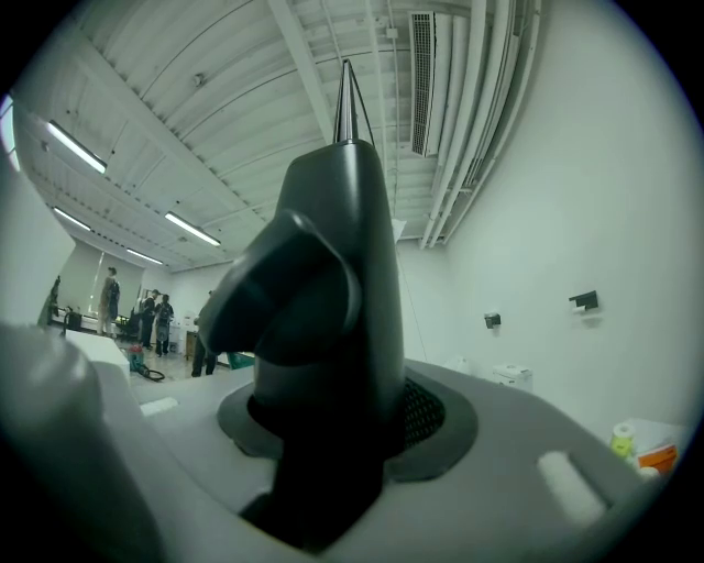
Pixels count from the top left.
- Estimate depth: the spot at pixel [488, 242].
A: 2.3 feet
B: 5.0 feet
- B
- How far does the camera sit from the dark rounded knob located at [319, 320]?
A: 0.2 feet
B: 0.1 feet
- A
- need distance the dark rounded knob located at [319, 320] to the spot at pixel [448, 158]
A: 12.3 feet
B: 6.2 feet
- B
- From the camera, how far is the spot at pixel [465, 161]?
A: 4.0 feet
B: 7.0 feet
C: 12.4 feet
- A
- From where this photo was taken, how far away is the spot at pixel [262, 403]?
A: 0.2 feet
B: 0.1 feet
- A
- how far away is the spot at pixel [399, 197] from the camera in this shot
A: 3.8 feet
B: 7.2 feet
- B
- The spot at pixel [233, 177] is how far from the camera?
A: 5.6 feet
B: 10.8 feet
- A
